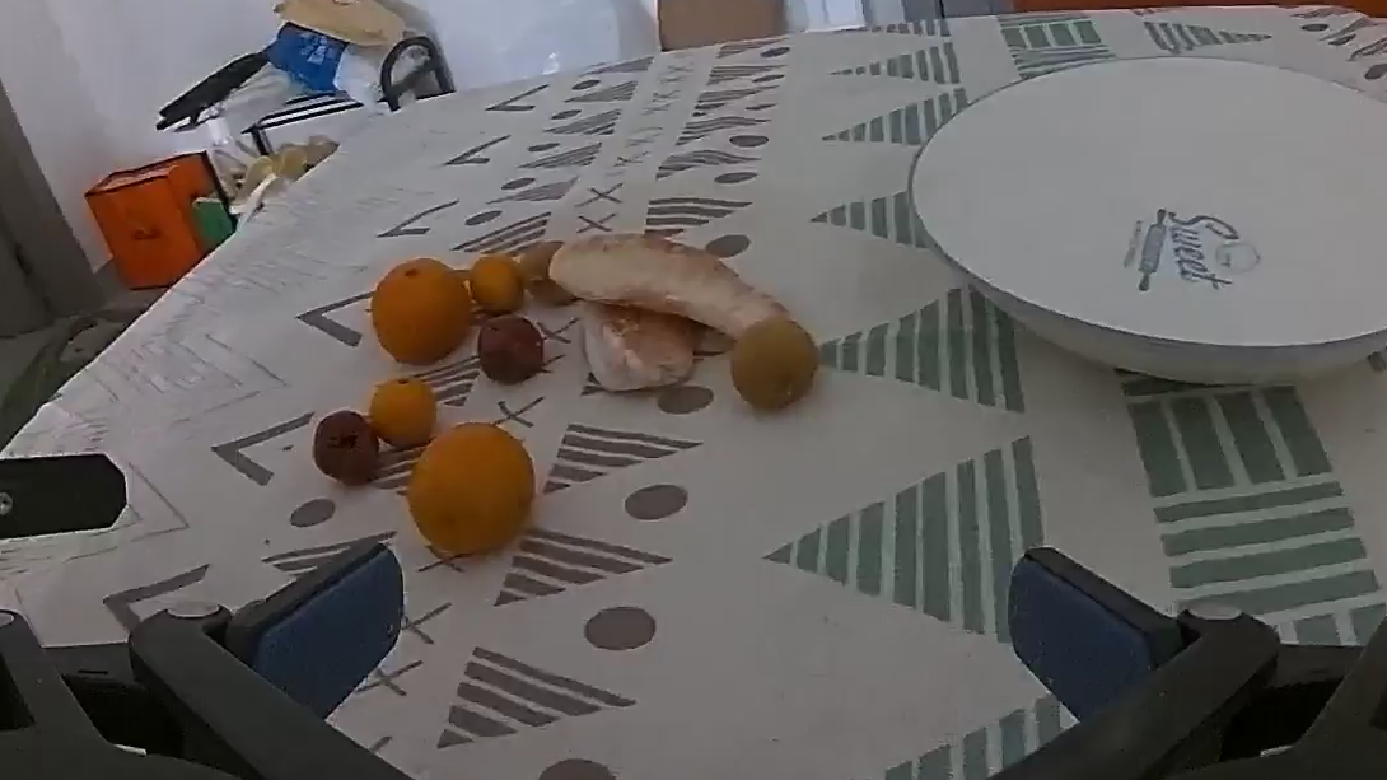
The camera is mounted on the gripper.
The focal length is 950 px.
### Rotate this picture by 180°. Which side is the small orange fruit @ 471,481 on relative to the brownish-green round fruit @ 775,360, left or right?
Right.

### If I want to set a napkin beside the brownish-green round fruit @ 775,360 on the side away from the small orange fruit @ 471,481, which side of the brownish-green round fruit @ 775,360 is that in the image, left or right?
Right.

